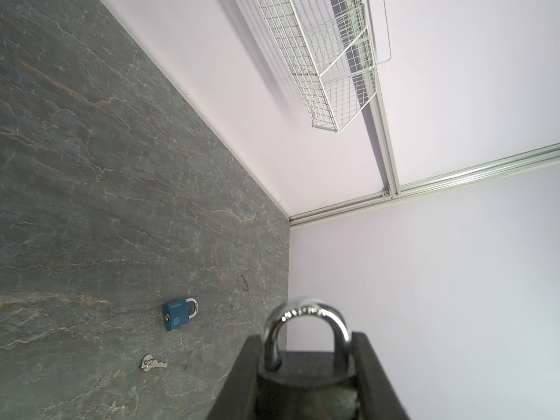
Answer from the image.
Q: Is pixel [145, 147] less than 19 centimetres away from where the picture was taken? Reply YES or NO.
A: NO.
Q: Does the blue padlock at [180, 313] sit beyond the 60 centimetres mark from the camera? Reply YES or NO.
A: NO.
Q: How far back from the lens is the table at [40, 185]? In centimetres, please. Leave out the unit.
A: 30.8
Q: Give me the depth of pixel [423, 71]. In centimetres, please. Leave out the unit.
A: 50.5
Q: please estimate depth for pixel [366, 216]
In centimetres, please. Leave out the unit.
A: 84.0
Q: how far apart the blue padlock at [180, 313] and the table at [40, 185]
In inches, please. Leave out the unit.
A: 9.4
